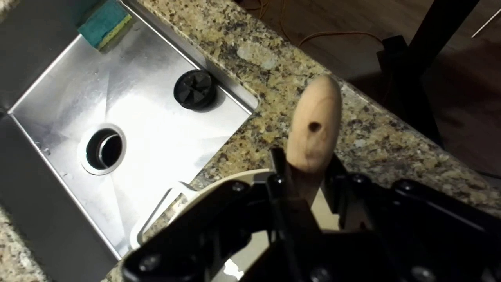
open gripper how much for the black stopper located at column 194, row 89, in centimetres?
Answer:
8.7 centimetres
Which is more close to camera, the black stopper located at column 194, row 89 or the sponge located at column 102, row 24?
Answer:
The black stopper
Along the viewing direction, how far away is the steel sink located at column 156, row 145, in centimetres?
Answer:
59.3 centimetres
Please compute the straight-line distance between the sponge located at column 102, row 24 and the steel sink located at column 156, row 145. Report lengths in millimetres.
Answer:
315 millimetres
